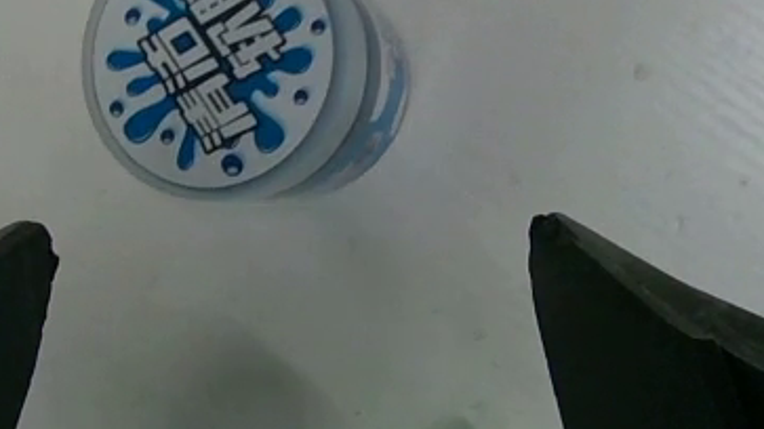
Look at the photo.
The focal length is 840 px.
**Question:** Tell me whether the jaws would still fall short of the tub @ x=240, y=59 once pushed 10 centimetres along their axis. Yes or no?
**Answer:** No.

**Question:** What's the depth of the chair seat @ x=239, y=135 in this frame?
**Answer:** Not found.

